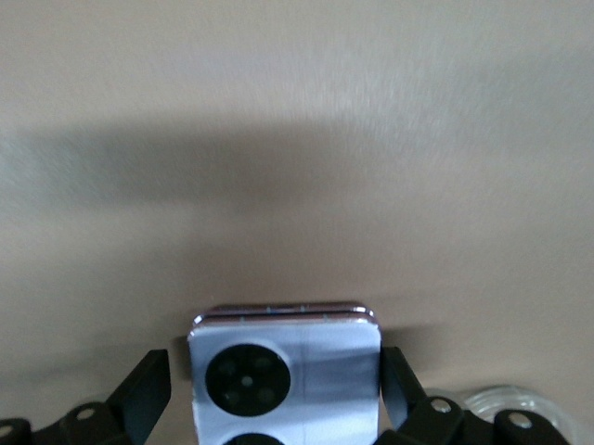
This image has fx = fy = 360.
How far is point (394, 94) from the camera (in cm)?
13.1
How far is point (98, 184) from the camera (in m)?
0.13
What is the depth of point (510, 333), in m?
0.15
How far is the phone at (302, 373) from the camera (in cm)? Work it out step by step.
Actual span: about 7.5 cm
Edge pixels: (192, 373), (379, 373)
Span in the image = 379 - 192 = 187 px
Depth = focal length * actual span / span in the image = 360 * 7.5 / 187 = 14.4 cm
